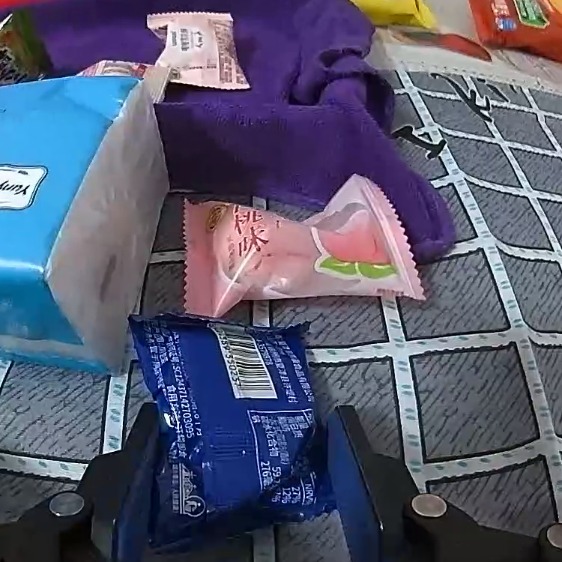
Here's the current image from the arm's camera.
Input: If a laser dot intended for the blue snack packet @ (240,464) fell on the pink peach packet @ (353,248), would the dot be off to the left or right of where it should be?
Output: right
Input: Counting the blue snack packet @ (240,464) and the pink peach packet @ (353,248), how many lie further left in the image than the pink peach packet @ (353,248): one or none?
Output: one
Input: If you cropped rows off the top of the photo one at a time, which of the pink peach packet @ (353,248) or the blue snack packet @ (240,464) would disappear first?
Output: the pink peach packet
